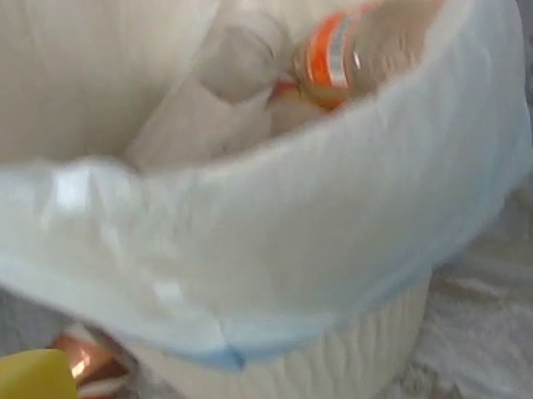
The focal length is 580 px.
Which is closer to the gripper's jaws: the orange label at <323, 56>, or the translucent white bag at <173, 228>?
the translucent white bag
